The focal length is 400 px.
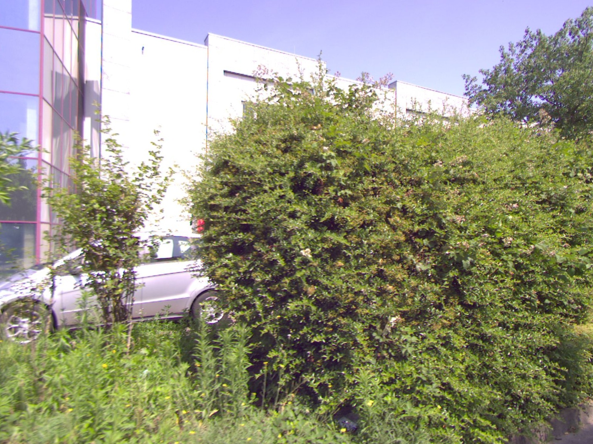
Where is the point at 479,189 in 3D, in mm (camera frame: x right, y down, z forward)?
(1559, -268, 3358)

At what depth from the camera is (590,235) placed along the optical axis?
11.7 ft

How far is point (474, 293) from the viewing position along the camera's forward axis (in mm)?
2839

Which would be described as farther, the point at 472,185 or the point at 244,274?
the point at 472,185

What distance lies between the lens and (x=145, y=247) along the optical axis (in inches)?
132

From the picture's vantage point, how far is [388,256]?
2892 mm

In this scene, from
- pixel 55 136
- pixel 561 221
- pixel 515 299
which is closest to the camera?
pixel 515 299

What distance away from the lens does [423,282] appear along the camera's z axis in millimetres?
2819

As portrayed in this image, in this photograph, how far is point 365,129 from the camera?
11.3ft

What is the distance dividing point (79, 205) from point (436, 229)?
114 inches

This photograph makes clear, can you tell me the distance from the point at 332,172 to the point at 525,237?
170 cm

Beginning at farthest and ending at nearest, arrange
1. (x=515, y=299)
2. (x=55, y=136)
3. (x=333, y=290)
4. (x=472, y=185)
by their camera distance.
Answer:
(x=55, y=136), (x=472, y=185), (x=515, y=299), (x=333, y=290)

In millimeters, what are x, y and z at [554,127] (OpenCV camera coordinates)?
(3101, -1091, 4768)

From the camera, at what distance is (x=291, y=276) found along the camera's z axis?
267cm

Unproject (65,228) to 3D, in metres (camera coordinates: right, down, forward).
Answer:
(-1.88, 0.05, 3.25)

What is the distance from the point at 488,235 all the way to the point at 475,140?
1078mm

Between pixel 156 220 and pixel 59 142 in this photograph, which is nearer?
pixel 156 220

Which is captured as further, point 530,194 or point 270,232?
point 530,194

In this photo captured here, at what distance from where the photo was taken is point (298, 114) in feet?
10.8

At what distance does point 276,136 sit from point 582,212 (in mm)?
3013

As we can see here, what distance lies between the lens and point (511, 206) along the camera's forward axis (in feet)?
11.3

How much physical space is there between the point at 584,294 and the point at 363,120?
2445mm

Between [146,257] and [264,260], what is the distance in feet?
4.72
